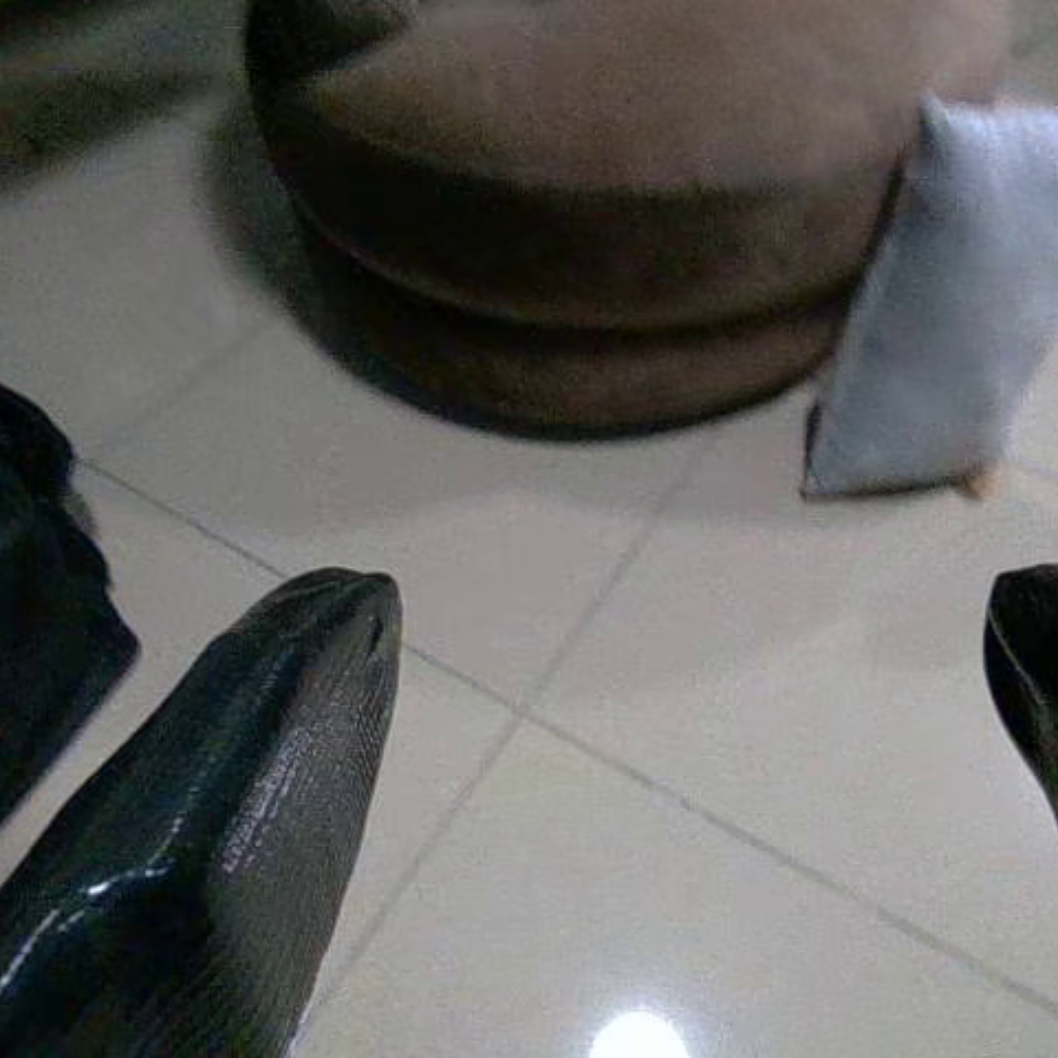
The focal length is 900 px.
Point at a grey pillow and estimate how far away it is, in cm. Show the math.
Pixel: (966, 298)
Edges: (900, 490), (1044, 108)
Apparent span = sqrt((1044 - 900)**2 + (490 - 108)**2) = 408 px
True span ~ 39.2 cm
Depth = focal length * true span / apparent span = 900 * 39.2 / 408 = 86.5 cm
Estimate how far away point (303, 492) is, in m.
0.959
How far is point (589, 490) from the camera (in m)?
0.991
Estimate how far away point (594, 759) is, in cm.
81.4
